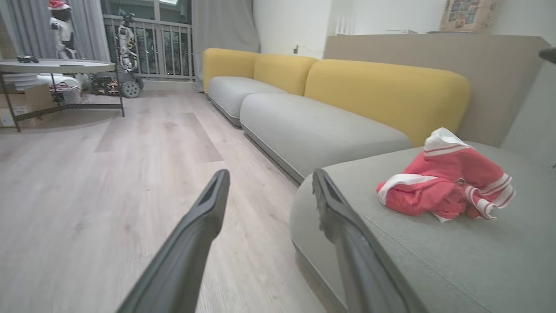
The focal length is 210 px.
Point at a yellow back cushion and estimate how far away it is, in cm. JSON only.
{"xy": [414, 98], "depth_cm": 110.3}
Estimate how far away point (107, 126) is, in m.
1.640
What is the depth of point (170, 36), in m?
3.160
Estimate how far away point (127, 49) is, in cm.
248.5
